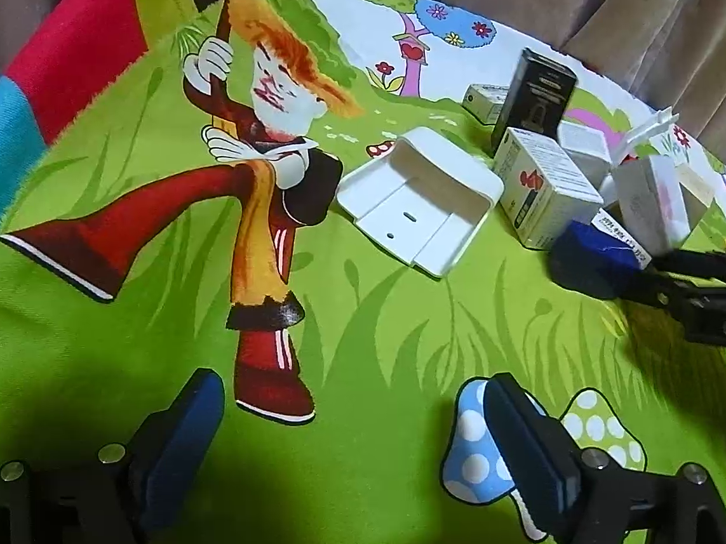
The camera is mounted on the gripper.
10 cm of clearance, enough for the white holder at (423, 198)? yes
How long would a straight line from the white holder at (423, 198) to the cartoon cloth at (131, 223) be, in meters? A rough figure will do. 0.15 m
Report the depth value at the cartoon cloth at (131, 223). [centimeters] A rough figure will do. 10 cm
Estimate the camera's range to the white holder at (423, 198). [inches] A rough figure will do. 8 in
